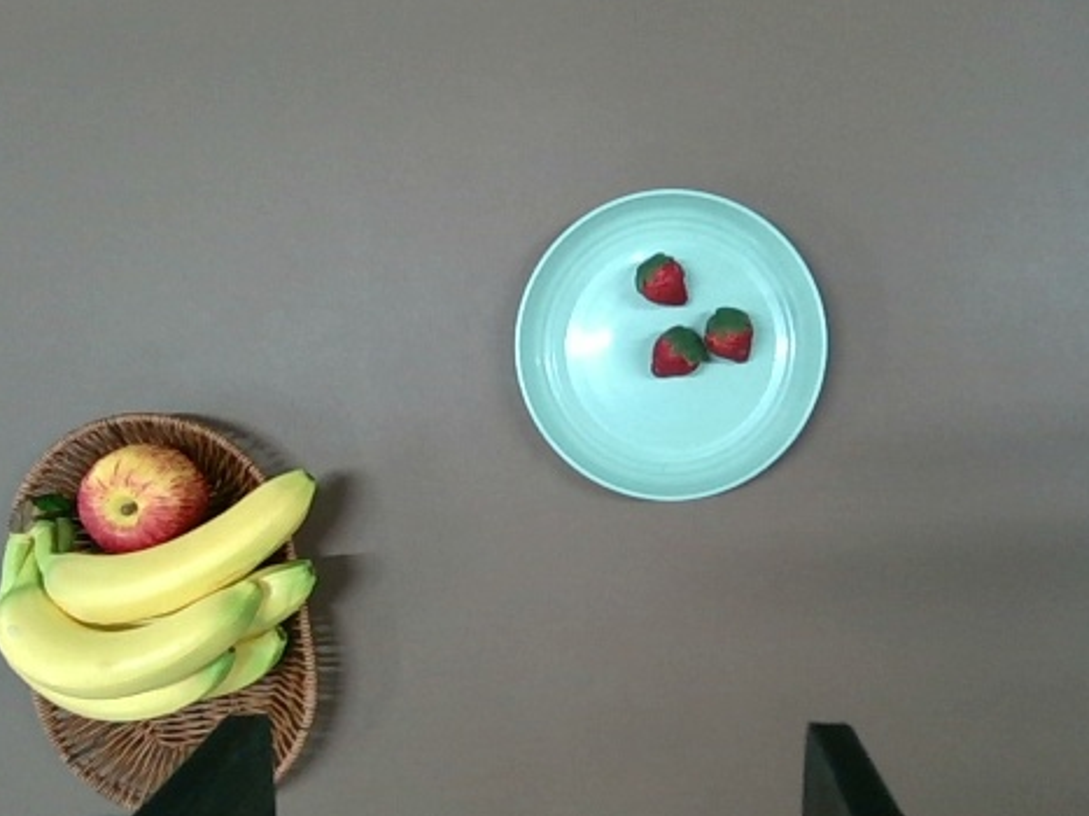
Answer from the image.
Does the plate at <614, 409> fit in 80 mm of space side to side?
no
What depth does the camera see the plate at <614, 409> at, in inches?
23.7 in
